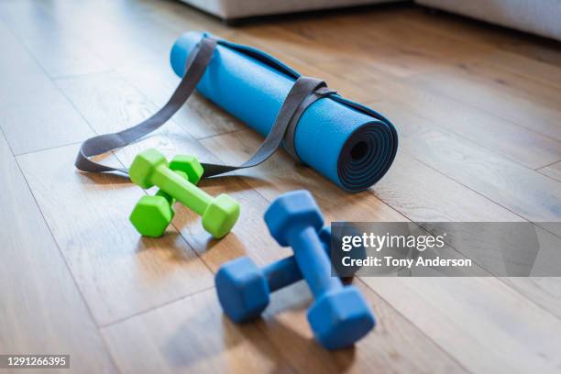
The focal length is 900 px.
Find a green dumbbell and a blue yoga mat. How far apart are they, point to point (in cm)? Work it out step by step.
Green dumbbell: at (185, 192), depth ~ 136.3 cm
Blue yoga mat: at (317, 129), depth ~ 148.3 cm
Gap in the image plane ~ 22.9 cm
Depth gap = 148.3 - 136.3 = 12.0 cm
Straight-line distance = sqrt(gap in the image plane**2 + depth gap**2) = sqrt(22.9**2 + 12.0**2) = 25.9 cm
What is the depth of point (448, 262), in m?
1.34
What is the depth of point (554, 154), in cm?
165.8
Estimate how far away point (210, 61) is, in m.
1.75
